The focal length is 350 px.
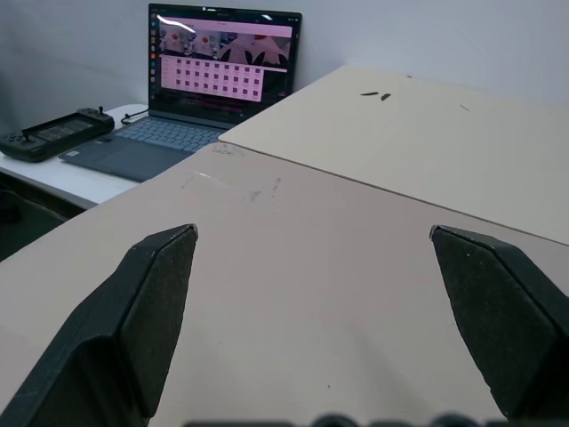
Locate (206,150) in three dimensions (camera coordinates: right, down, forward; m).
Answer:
(-0.073, -0.059, 0.325)

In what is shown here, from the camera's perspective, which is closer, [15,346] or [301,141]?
[15,346]

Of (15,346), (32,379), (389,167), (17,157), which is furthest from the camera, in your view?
(17,157)

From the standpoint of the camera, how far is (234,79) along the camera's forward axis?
2.372 ft

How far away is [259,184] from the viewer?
28.3 centimetres

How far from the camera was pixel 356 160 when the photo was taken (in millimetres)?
332

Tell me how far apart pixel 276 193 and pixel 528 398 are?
0.729ft

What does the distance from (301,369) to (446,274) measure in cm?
8.8

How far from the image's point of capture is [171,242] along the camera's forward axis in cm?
8.5

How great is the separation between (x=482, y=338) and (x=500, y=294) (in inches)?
0.52

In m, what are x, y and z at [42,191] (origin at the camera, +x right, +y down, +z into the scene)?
(-0.452, -0.042, 0.643)

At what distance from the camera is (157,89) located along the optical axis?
79.9 cm

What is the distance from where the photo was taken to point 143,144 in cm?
67.6

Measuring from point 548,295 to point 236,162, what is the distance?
0.271m

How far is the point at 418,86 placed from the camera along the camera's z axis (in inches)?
23.16

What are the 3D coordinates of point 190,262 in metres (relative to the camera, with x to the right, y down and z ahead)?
(-0.027, 0.014, 0.099)

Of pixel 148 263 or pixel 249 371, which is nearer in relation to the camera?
pixel 148 263

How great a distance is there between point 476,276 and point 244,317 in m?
0.120

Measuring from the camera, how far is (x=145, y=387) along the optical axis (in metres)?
0.067

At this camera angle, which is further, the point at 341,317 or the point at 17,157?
the point at 17,157

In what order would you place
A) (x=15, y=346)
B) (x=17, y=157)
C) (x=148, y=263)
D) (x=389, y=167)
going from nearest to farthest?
(x=148, y=263), (x=15, y=346), (x=389, y=167), (x=17, y=157)

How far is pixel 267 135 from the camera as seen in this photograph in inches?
14.33

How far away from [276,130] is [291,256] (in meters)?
0.200
